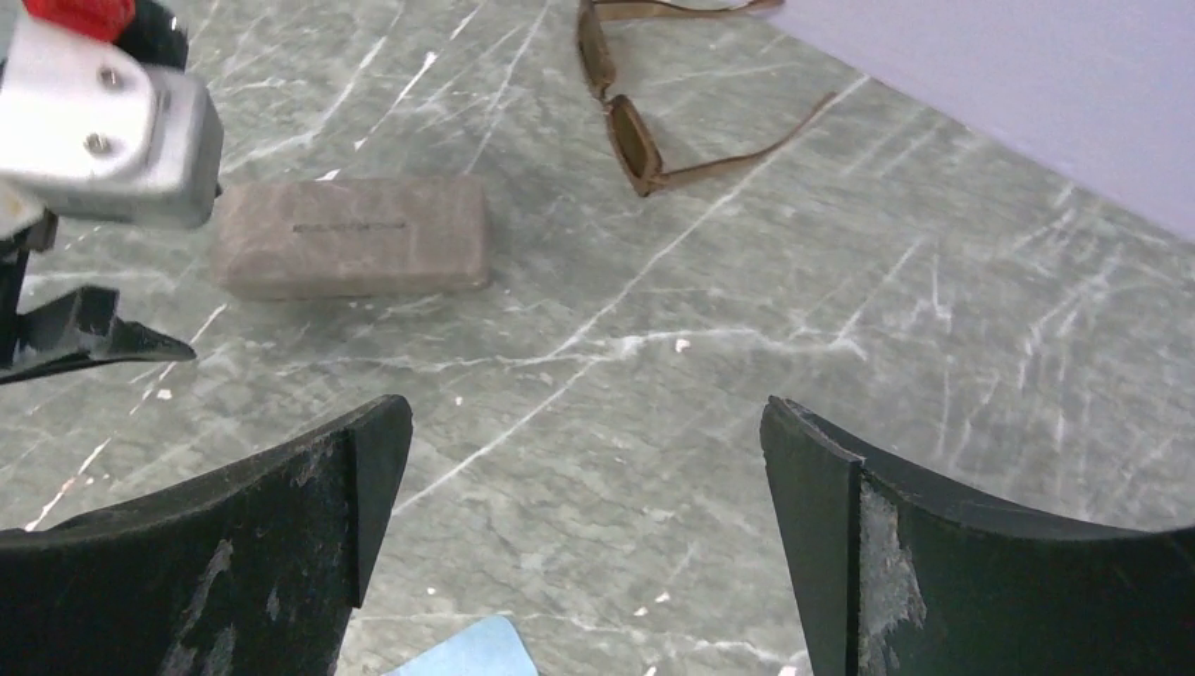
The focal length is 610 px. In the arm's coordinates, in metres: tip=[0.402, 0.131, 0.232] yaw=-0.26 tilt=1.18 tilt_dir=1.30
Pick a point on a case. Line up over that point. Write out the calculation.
Case: at (353, 238)
Going straight down, the gripper lands at: (594, 482)
Gap right in the image ≈ -0.144 m
Gap up in the image ≈ 0.139 m
Image right, in the arm's axes = (cos(yaw), sin(yaw)) = (cos(-0.26), sin(-0.26)) = (0.966, -0.257)
Image up, in the arm's axes = (-sin(yaw), cos(yaw)) = (0.257, 0.966)
Move = gap right · image right + gap up · image up = -0.144 · (0.966, -0.257) + 0.139 · (0.257, 0.966) = (-0.103, 0.171) m
Goal = tip + move = (0.402, 0.131) + (-0.103, 0.171) = (0.299, 0.302) m
Distance to move = √((-0.103)² + 0.171²) = 0.200 m
Lined up already (within 0.02 m)? 0.200 ≥ 0.02, so no
